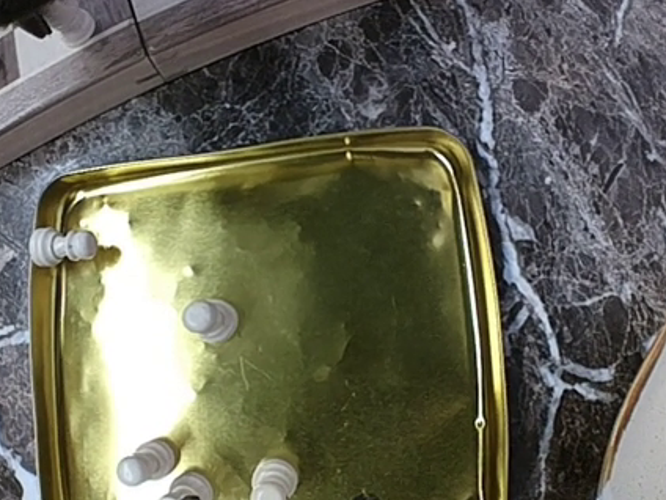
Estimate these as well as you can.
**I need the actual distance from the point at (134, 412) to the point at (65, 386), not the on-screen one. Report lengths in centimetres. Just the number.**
3.3

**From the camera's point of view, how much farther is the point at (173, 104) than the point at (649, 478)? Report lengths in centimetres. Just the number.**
5.5

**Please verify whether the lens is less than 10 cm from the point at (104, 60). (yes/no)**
No.

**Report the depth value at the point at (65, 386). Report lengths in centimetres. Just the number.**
19.5

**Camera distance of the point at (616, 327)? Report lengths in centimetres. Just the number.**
19.1

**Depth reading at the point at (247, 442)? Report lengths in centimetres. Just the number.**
18.7

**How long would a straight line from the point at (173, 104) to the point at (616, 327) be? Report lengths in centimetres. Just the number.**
20.5

